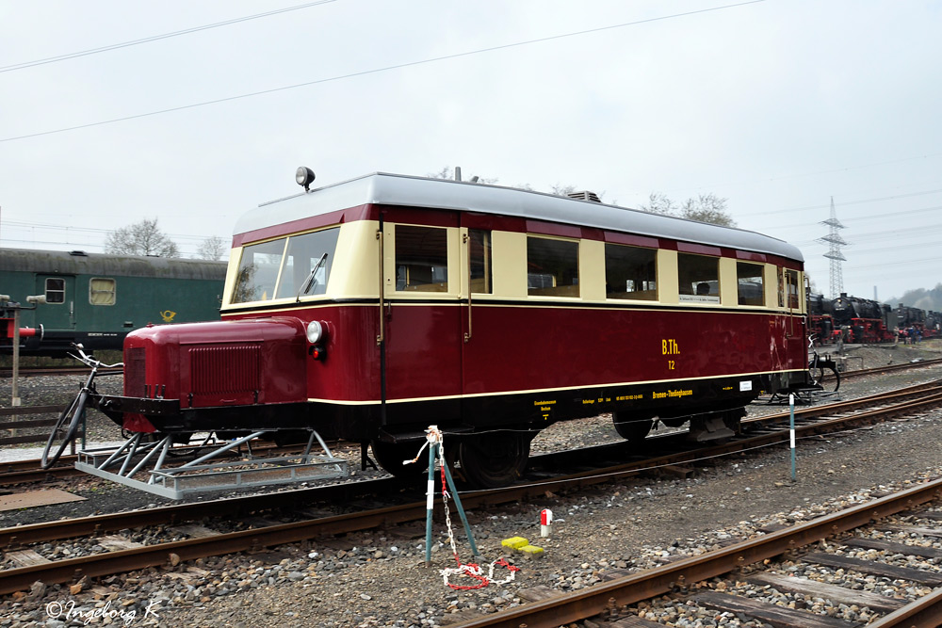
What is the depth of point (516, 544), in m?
6.01
